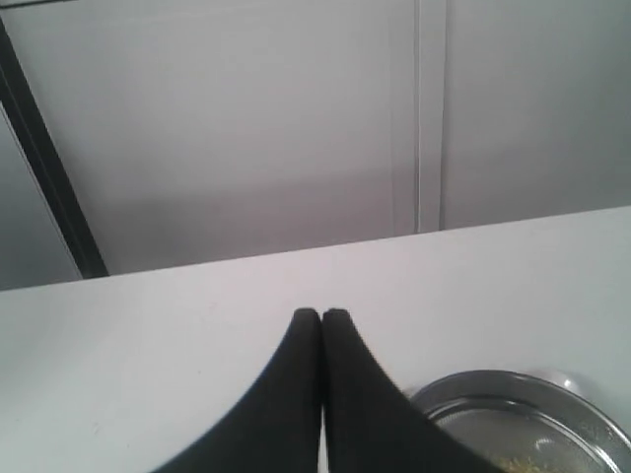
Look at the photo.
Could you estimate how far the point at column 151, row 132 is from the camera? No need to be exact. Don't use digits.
One thousand twenty-seven millimetres
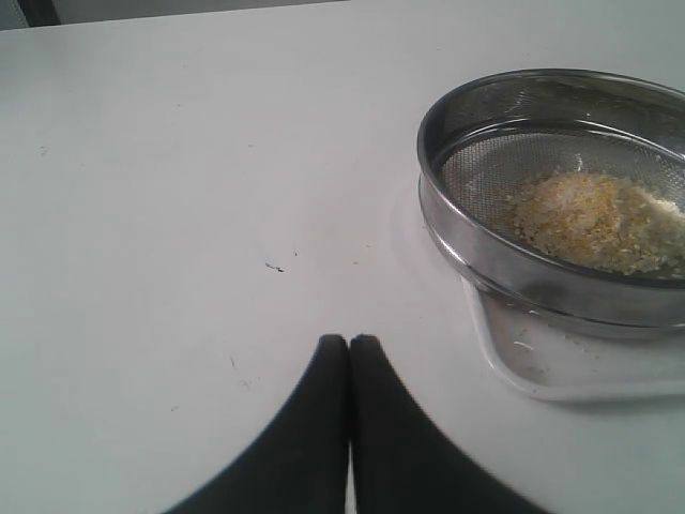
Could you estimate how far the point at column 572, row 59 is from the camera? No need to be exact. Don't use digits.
Five hundred eleven millimetres
